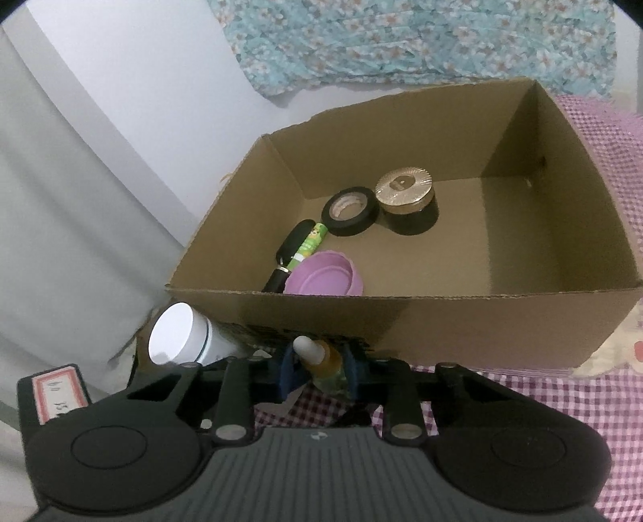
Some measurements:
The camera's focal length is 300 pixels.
Estimate the camera's range to the spot at pixel (259, 172). Answer: 29.9 cm
Give the depth of the spot at pixel (124, 372) relative to the camera. Answer: 101.5 cm
If you measured straight from the spot at pixel (259, 172) to the spot at pixel (388, 126) with a ruler, what would you get? Answer: 13.8 cm
Work out how far the spot at pixel (104, 78) is from the camera's viewpoint. Answer: 47.6 cm
